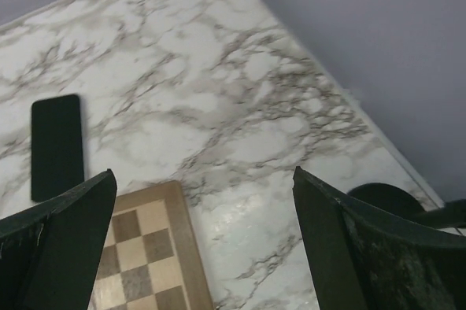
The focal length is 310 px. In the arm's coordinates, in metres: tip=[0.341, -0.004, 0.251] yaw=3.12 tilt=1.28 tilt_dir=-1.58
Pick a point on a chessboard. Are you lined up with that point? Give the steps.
Chessboard: pixel (149, 282)
Spot straight below the gripper: (218, 233)
Offset right in the image ≈ -0.073 m
Offset up in the image ≈ -0.052 m
Image right, in the arm's axes = (cos(yaw), sin(yaw)) = (cos(3.12), sin(3.12)) = (-1.000, 0.022)
Image up, in the arm's axes = (-sin(yaw), cos(yaw)) = (-0.022, -1.000)
Move = offset right · image right + offset up · image up = -0.073 · (-1.000, 0.022) + (-0.052) · (-0.022, -1.000) = (0.074, 0.050) m
Target = tip + move = (0.341, -0.004) + (0.074, 0.050) = (0.415, 0.046) m
Distance to move = √(0.074² + 0.050²) = 0.089 m
Lined up (within 0.02 m)? 0.089 ≥ 0.02, so no
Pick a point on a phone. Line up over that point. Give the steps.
Phone: pixel (57, 168)
Spot straight below the gripper: (218, 233)
Offset right in the image ≈ -0.204 m
Offset up in the image ≈ 0.080 m
Image right, in the arm's axes = (cos(yaw), sin(yaw)) = (cos(3.12), sin(3.12)) = (-1.000, 0.022)
Image up, in the arm's axes = (-sin(yaw), cos(yaw)) = (-0.022, -1.000)
Move = offset right · image right + offset up · image up = -0.204 · (-1.000, 0.022) + 0.080 · (-0.022, -1.000) = (0.202, -0.084) m
Target = tip + move = (0.341, -0.004) + (0.202, -0.084) = (0.543, -0.088) m
Distance to move = √(0.202² + (-0.084)²) = 0.219 m
Lined up before moving (within 0.02 m)? 0.219 ≥ 0.02, so no
